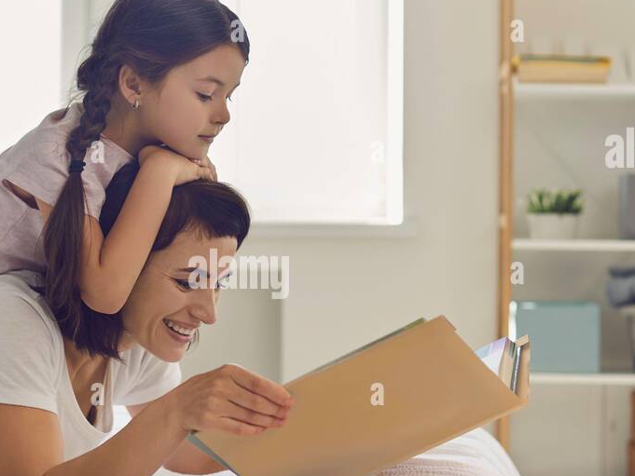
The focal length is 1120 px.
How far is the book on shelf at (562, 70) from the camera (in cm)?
267.0
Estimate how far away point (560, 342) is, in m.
2.65
